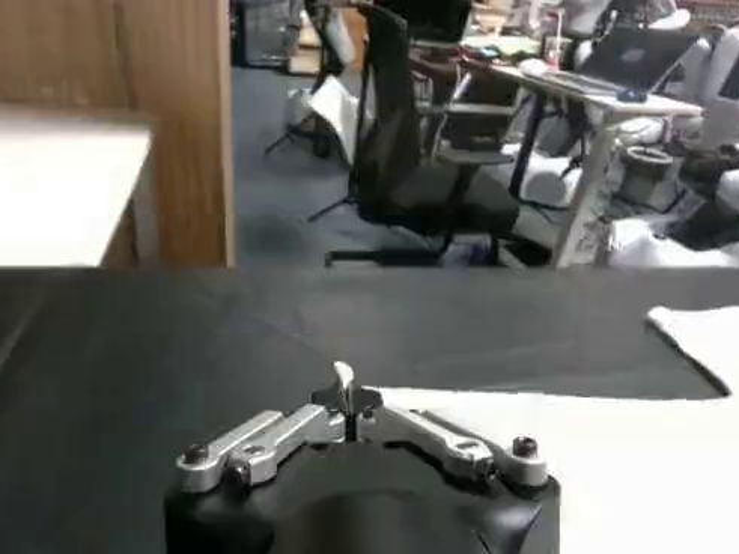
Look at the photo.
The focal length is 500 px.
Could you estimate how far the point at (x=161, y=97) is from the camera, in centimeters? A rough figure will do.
Roughly 93 centimeters from the viewpoint.
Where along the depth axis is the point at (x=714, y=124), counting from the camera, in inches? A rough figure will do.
71 inches.
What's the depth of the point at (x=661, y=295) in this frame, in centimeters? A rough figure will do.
It's 53 centimeters away.
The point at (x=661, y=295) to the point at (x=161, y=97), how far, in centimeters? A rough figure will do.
Estimated: 89 centimeters.
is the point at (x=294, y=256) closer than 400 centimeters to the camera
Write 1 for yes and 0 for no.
1
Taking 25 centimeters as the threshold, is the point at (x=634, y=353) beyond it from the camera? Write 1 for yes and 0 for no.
1
